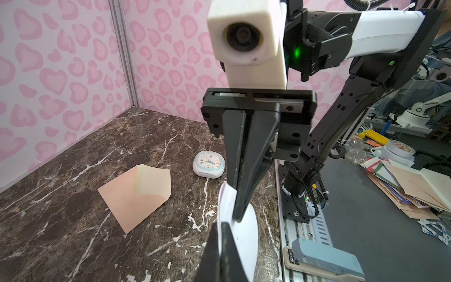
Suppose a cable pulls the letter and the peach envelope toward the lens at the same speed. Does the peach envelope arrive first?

no

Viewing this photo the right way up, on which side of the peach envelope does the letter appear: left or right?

right

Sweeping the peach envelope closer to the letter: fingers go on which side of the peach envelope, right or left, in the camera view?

left

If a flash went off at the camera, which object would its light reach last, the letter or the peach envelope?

the peach envelope

